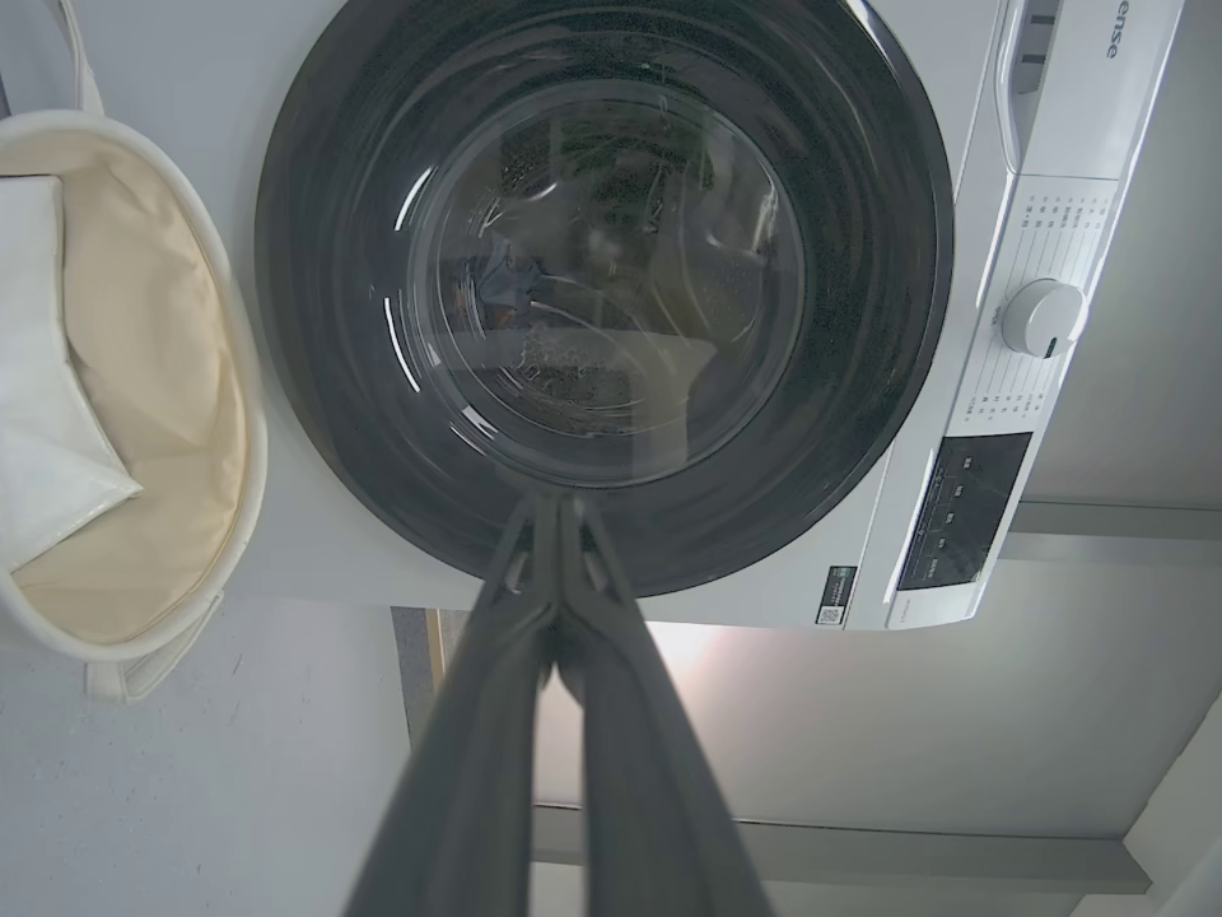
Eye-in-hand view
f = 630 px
If a robot misplaced the door at x=335, y=320 onto the white dial at x=1041, y=316's location, which direction in the image fixes it, right or left? Format: JSON
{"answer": "left"}

If the door at x=335, y=320 and the white dial at x=1041, y=316 swapped places, on which side of the white dial at x=1041, y=316 would the door at x=335, y=320 then be in the image, left or right? Format: JSON
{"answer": "right"}

